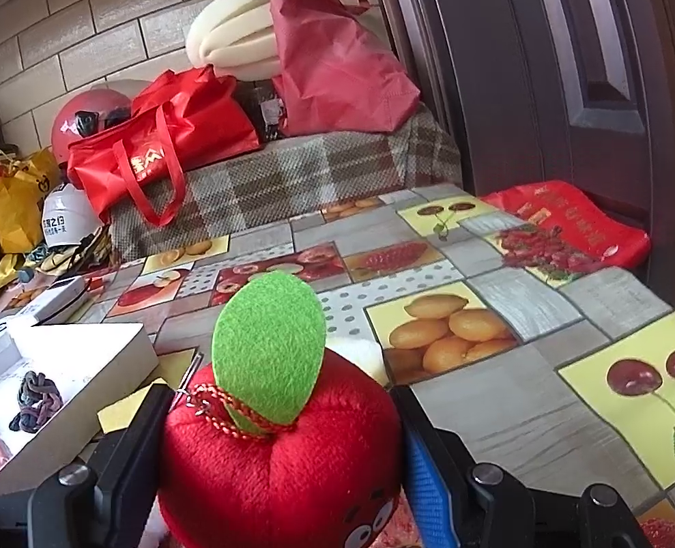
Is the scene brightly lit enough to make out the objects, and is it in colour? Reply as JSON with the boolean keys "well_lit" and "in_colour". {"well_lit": true, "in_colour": true}
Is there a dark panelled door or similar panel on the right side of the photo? Yes, a dark panelled surface stands at the right.
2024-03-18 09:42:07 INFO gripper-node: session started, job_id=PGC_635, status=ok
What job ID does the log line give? PGC_635
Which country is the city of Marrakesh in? Marrakesh is in Morocco.
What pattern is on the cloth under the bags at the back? It has a plaid pattern of crossing light and dark bands.
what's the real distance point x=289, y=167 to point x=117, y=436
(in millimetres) 742 millimetres
